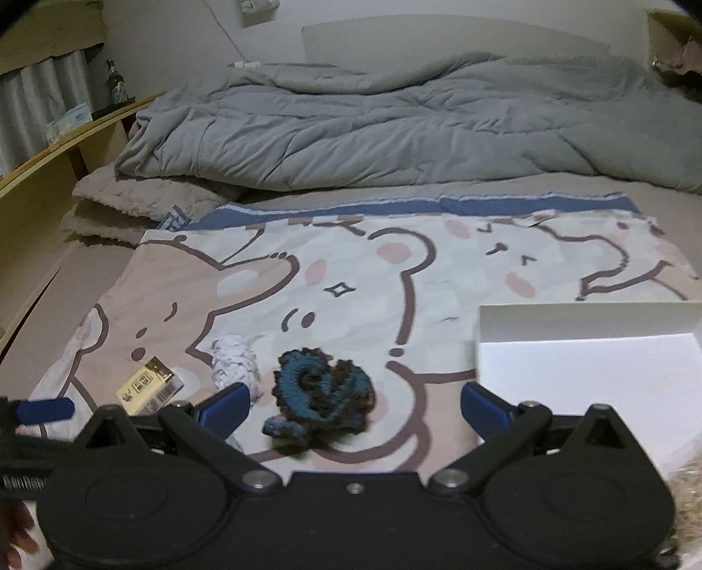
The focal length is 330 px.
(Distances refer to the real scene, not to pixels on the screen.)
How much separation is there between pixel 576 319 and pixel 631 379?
0.088m

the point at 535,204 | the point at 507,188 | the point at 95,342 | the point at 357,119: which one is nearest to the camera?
the point at 95,342

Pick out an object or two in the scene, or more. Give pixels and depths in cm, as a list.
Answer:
- white box [584, 320]: 26.5 cm
- big gray quilt [395, 127]: 61.3 cm

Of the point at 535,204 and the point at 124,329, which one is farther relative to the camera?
the point at 535,204

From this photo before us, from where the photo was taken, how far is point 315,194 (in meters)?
0.649

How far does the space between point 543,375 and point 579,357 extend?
4.8 centimetres

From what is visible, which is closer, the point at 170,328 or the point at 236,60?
the point at 170,328

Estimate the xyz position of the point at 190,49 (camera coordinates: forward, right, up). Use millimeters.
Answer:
(820, -633, 960)

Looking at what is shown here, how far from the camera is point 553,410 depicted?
234 millimetres

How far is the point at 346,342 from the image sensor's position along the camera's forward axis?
1.082 ft

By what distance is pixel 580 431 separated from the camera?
0.064 meters

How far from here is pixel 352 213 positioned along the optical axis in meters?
0.505

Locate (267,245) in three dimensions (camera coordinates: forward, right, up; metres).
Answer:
(0.478, -0.139, 0.089)

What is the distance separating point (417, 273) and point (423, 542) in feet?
1.196

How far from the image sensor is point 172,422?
0.236ft

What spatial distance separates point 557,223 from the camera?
0.421 m

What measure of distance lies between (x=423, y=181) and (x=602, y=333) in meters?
0.461

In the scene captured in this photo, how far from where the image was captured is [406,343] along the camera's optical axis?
320 mm
